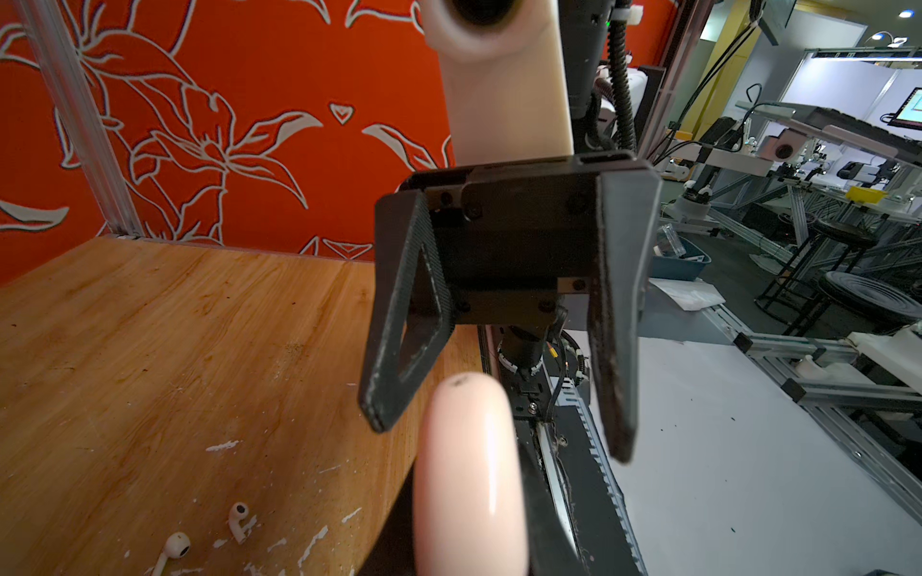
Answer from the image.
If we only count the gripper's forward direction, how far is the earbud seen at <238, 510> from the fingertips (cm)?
Estimated 10.9 cm.
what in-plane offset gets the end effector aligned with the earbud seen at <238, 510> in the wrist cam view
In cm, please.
That's 20.7 cm to the left and 21.9 cm down.
